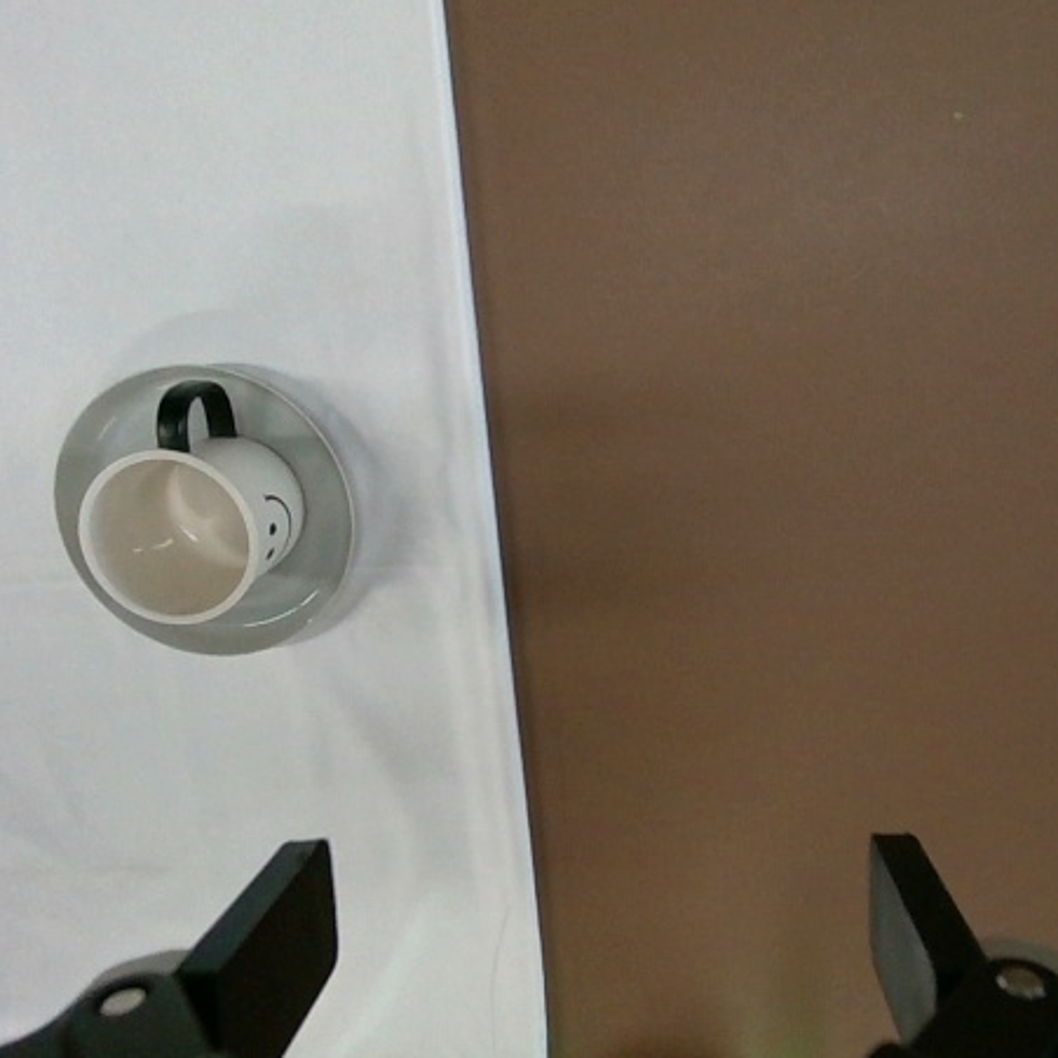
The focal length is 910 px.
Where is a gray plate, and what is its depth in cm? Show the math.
Location: (289, 599)
Opposite edges: (57, 510), (353, 510)
Span in the image = 353 - 57 = 296 px
Physical span ≈ 18.0 cm
Distance from the camera = focal length · physical span / span in the image = 910 · 18.0 / 296 = 55.3 cm
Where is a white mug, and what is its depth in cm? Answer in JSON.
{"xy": [184, 519], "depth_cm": 57.1}
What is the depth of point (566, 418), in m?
0.555
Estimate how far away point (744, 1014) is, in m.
0.660
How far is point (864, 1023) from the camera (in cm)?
66.0
